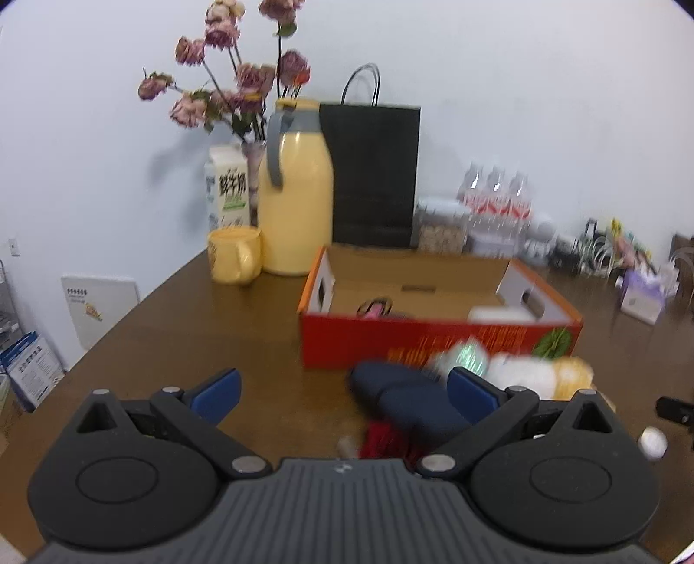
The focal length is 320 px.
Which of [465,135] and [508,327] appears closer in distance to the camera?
[508,327]

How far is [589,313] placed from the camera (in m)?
0.482

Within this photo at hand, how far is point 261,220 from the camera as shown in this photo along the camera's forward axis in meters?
0.554

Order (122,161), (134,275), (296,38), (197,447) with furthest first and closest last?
(134,275)
(122,161)
(296,38)
(197,447)

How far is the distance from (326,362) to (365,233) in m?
0.409

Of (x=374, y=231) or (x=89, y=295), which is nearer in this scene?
(x=374, y=231)

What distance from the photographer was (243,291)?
19.76 inches

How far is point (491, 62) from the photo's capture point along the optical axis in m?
0.592

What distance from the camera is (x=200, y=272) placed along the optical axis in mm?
567

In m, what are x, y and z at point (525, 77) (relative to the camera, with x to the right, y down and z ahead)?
(0.460, -0.543, 0.597)

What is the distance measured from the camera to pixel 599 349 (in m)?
0.373

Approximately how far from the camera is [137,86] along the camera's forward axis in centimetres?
63.6

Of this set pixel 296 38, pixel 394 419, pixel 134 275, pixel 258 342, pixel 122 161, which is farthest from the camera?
pixel 134 275

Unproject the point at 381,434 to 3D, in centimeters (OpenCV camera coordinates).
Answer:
(2.8, 10.7, 22.2)

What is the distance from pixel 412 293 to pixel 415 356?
8.42 inches

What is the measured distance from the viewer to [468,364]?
0.273m

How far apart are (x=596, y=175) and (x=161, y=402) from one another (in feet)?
3.434

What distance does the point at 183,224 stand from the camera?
807 millimetres

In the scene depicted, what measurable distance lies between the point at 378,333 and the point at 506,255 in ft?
1.640

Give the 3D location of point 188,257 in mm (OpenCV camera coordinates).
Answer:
(-444, -93, 846)

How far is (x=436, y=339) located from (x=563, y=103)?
79.6cm

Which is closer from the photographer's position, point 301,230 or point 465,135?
point 301,230

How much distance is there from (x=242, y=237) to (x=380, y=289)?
0.865 feet
